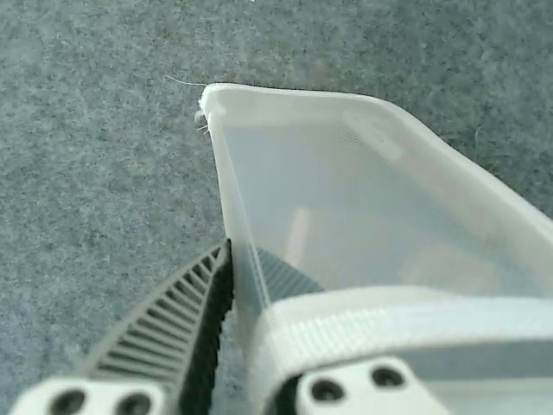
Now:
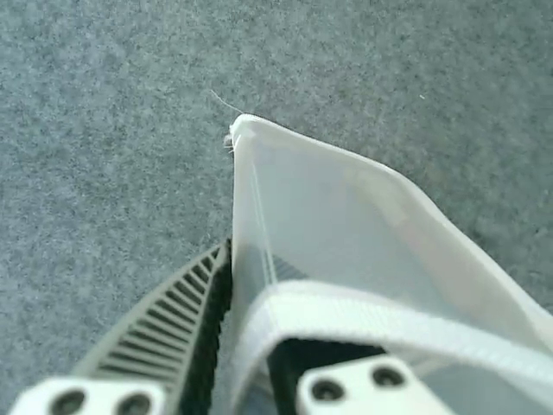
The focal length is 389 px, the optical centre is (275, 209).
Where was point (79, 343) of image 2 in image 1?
[9, 376]
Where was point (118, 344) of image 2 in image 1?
on the gripper
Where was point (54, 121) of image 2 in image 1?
out of view
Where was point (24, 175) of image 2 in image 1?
out of view
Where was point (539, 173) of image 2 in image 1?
[415, 23]
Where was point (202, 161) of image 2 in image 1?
[47, 157]
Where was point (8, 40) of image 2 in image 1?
out of view
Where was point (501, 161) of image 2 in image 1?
[367, 28]
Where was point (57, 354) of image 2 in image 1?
out of view
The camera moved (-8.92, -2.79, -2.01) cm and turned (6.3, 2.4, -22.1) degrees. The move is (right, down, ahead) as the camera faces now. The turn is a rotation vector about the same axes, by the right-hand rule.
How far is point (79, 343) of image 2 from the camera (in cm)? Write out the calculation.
Match in image 1: (9, 376)
Lens distortion: small
Corrected for the turn = (9, 376) rotated by (-6.3, -2.4, 22.1) degrees = (-82, 308)
Disparity in x = -82 − 79 = -161 px
Pixels from centre = -82 − 275 = -357 px
Depth = (focal length × move right − pixels from centre × move ahead) ÷ disparity = (389 × (-8.92) − (-357) × (-2.01)) ÷ (-161) = (-3469.88 − 717.57) ÷ (-161) = -4187.45 ÷ (-161) = 26.0 cm
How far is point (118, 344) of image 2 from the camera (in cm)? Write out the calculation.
Match in image 1: it moves with the camera, so can't triangulate
Depth by eye ≈ 8.8 cm
